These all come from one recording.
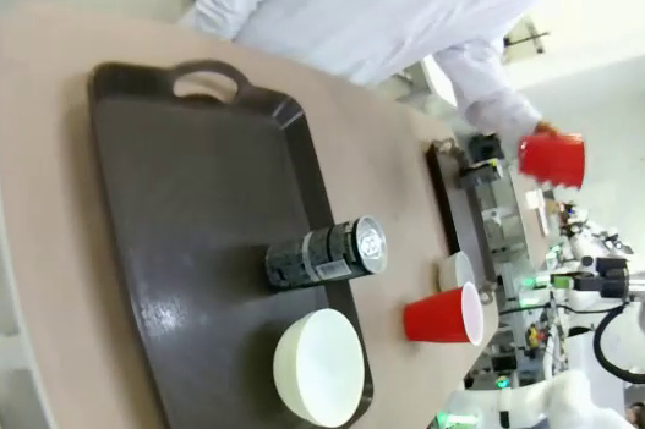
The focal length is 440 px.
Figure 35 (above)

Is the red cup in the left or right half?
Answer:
Right.
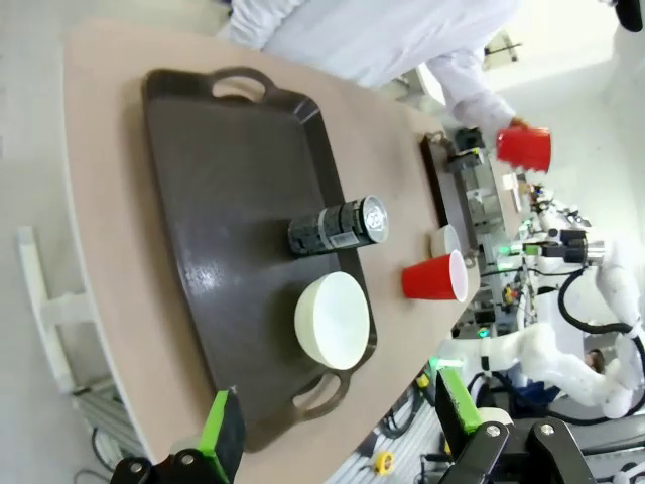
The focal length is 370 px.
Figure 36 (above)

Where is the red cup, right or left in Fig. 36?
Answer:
Right.
